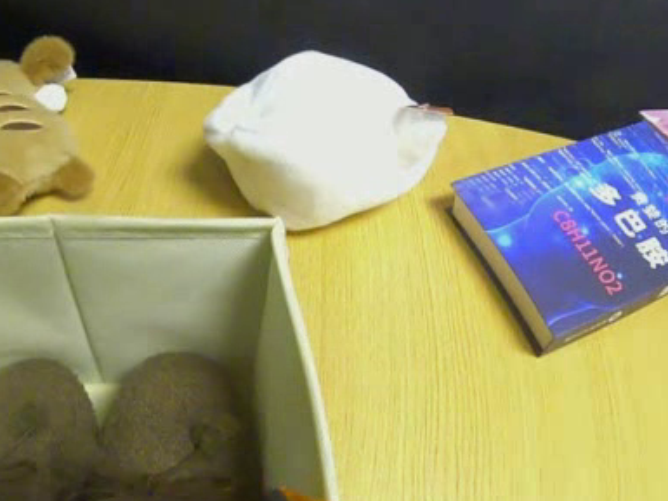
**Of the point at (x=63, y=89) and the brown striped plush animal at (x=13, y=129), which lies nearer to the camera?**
The closer one is the brown striped plush animal at (x=13, y=129).

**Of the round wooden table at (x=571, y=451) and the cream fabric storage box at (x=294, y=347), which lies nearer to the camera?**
The closer one is the cream fabric storage box.

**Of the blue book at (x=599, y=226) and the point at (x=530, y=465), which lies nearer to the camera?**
The closer one is the point at (x=530, y=465).

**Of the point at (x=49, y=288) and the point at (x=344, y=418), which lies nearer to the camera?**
The closer one is the point at (x=49, y=288).

